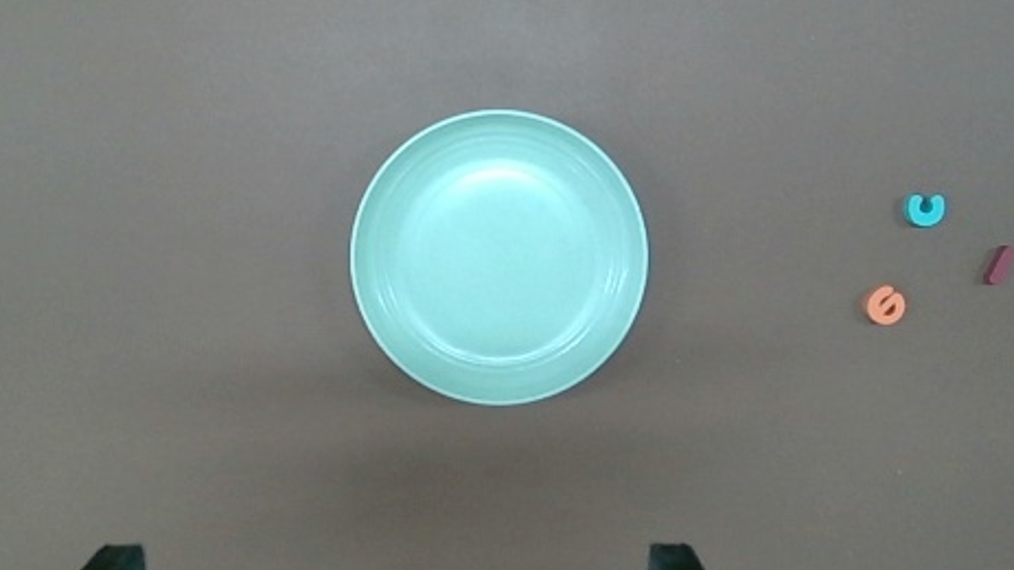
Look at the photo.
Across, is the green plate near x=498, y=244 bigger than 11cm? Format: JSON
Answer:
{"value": true}
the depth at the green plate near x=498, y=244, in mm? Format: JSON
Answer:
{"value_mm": 580}
